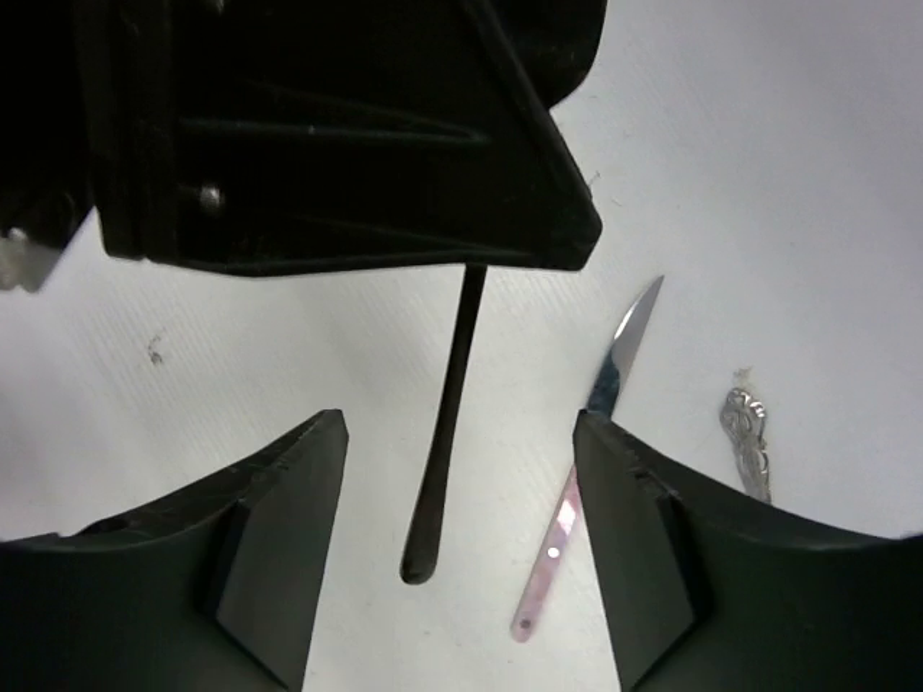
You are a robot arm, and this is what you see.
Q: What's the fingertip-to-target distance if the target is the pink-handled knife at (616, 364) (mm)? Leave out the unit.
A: 217
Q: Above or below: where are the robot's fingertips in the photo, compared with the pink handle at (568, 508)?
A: above
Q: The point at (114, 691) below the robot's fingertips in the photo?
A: yes
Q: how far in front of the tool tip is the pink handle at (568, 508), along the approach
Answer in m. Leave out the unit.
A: 0.069
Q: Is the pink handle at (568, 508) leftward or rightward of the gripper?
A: right
